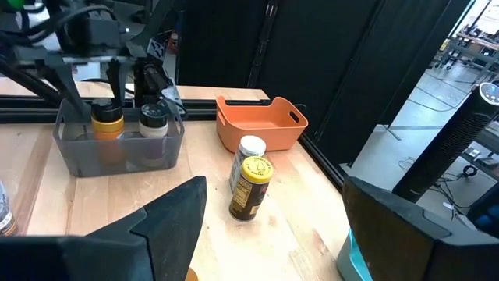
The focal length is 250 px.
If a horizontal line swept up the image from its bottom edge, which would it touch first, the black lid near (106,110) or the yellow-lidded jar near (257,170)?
the yellow-lidded jar
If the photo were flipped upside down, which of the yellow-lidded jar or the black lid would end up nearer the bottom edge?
the black lid
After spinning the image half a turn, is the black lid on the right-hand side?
yes
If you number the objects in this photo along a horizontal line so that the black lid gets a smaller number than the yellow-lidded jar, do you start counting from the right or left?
left
